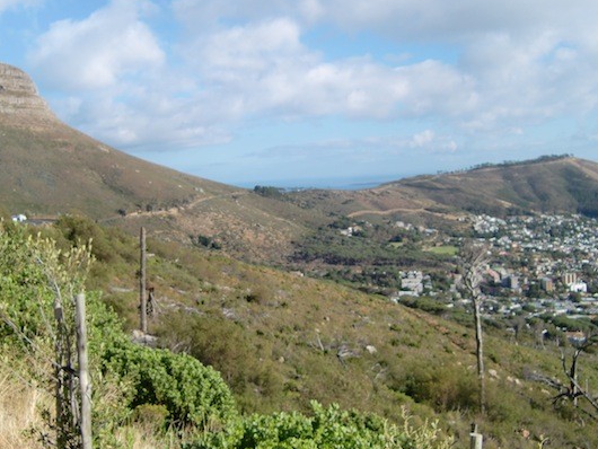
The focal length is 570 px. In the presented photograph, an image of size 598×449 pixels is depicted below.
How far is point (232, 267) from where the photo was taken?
31468 millimetres

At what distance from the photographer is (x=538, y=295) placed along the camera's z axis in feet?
191

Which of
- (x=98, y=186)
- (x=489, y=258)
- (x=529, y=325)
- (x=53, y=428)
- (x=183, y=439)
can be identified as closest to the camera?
(x=53, y=428)

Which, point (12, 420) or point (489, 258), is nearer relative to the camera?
point (12, 420)

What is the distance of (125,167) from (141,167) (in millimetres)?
3036

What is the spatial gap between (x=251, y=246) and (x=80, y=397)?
5612 centimetres

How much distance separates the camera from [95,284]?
18167 mm

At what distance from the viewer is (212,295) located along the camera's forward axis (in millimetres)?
23448

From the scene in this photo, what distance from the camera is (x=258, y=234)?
6434 centimetres

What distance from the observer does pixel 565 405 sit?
17846 mm

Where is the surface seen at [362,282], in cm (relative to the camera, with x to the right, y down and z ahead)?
(619, 566, 5663)

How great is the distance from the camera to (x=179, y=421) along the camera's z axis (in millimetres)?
7866

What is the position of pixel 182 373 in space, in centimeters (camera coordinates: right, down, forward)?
(-163, 209, 805)

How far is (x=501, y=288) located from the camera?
63214 mm

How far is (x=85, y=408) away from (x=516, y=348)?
2795cm

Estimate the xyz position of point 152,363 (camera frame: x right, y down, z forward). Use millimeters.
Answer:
(-2097, 1995, 8244)

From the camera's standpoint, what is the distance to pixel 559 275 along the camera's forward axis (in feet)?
220

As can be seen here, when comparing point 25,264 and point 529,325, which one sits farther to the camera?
point 529,325

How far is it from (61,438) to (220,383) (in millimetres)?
4538

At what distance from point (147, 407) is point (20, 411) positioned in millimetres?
2064

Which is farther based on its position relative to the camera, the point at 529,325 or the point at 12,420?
the point at 529,325

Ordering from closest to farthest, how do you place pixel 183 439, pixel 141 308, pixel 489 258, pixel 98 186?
pixel 183 439 → pixel 141 308 → pixel 489 258 → pixel 98 186

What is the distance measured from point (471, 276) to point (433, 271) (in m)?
52.2
